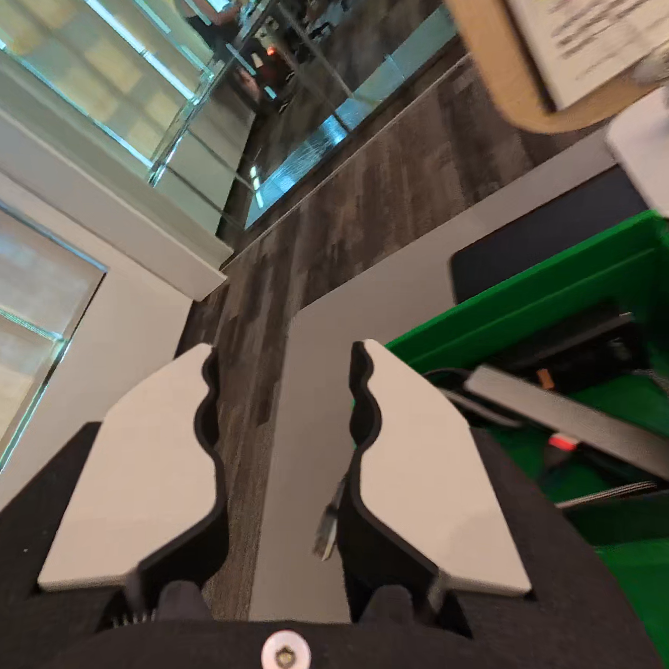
In camera coordinates, point (42,550) has a depth of 6 cm.
Measured from the camera, point (176,586) is 5 cm away.
The camera sees point (111,345) at a depth of 271 cm.
Comparing point (638,170) and point (335,521), the more distant object is point (638,170).
Point (312,486) lies at roughly 44 cm from the camera.
The depth of point (277,442) is 52 cm.
